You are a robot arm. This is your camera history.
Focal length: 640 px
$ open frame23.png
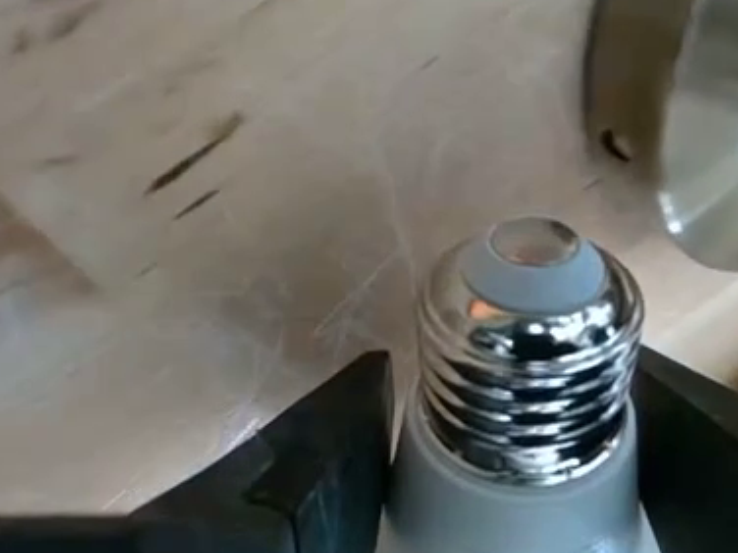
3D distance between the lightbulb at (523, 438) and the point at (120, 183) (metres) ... 0.06
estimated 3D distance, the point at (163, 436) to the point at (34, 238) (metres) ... 0.04
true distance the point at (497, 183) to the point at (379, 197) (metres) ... 0.02
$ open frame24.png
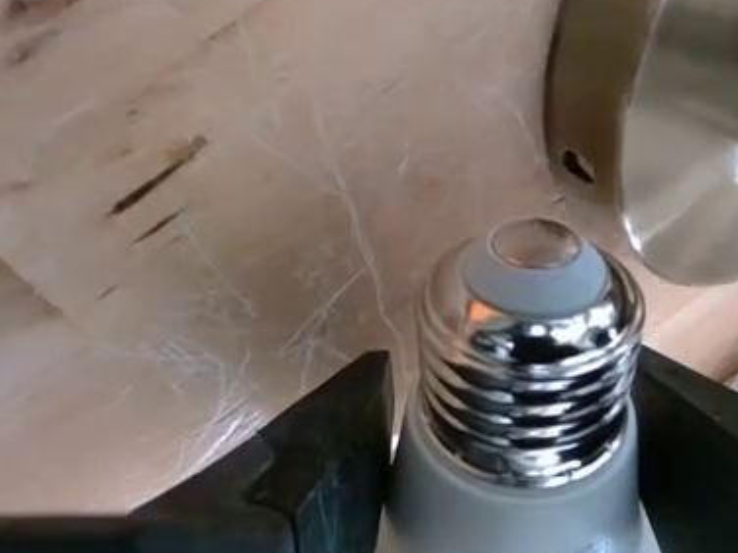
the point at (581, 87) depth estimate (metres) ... 0.09
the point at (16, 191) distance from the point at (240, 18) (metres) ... 0.03
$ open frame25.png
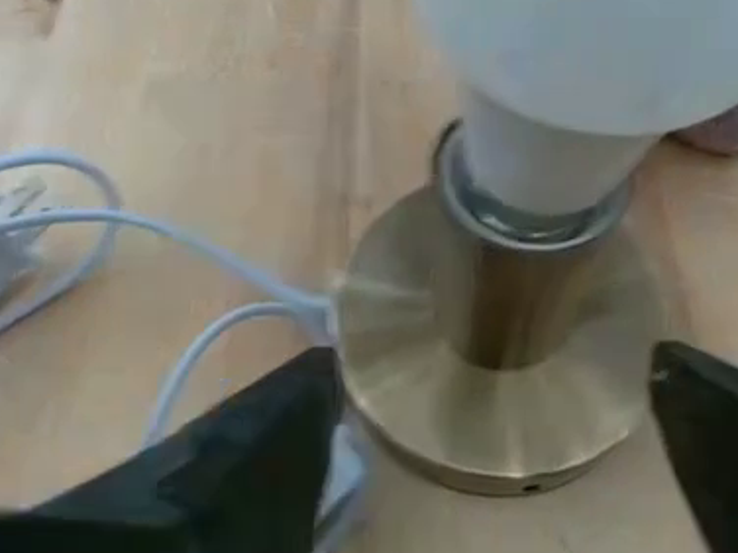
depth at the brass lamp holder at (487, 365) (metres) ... 0.16
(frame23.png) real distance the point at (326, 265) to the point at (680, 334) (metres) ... 0.11
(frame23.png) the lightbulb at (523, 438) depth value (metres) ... 0.07
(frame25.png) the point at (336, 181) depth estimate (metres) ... 0.22
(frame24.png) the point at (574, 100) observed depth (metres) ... 0.09
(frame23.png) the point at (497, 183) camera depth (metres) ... 0.10
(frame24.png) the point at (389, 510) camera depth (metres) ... 0.09
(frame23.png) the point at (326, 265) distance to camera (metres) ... 0.10
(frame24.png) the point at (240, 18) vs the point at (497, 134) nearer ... point at (240, 18)
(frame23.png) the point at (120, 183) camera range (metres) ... 0.08
